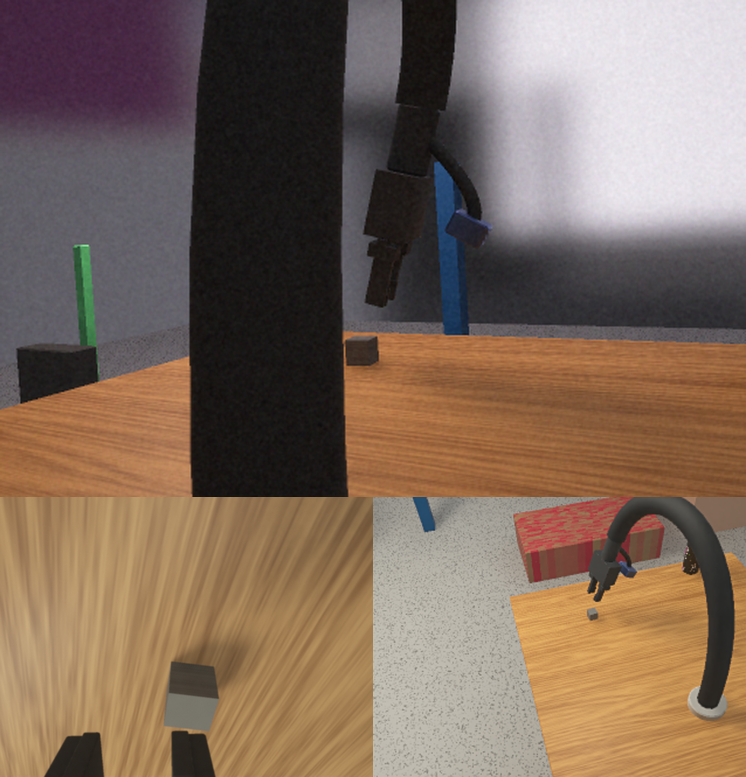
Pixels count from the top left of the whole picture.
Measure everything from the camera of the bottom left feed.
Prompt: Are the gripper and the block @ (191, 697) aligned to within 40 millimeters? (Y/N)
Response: Y

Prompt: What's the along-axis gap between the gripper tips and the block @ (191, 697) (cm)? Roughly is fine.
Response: 3 centimeters

